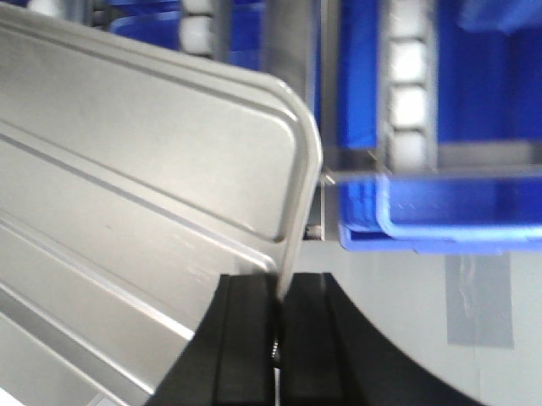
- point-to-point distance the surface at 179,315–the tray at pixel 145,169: 0.06 m.
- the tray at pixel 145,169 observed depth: 0.16 m.
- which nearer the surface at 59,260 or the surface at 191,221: The surface at 191,221.
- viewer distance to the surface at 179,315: 0.16 m.
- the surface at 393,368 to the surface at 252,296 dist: 0.04 m.
